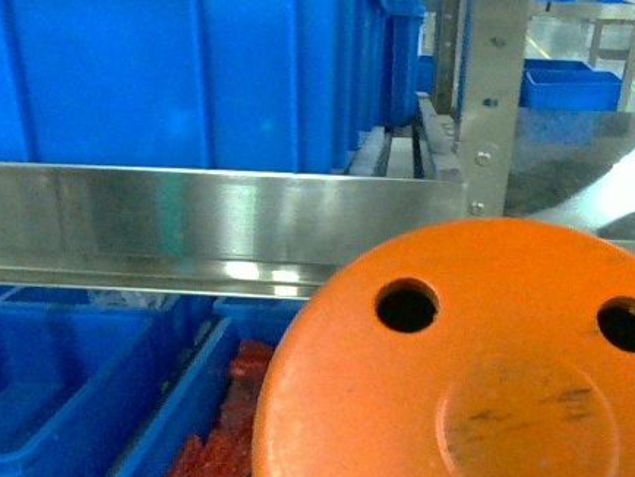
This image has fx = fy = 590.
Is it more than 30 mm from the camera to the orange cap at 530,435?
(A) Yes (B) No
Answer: (A)
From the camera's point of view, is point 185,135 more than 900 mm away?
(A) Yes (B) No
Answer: (B)
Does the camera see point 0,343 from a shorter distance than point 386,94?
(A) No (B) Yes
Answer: (A)
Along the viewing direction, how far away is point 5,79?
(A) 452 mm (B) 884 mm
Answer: (A)
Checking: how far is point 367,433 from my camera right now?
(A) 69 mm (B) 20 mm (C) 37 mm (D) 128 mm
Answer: (A)
